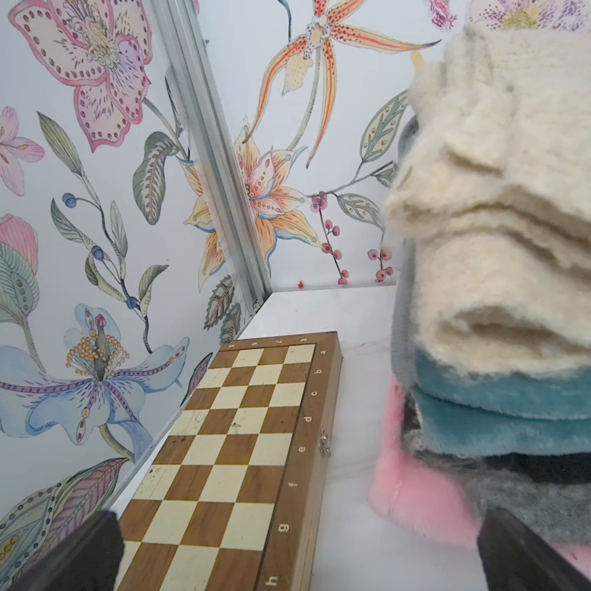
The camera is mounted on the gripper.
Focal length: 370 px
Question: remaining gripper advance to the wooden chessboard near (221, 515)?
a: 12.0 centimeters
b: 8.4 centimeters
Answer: b

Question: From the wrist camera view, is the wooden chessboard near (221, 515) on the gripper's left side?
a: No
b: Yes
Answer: b

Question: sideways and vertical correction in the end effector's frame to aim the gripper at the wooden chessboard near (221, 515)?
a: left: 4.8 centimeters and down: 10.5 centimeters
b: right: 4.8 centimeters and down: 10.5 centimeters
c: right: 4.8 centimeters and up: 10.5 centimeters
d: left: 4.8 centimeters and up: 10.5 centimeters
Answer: a

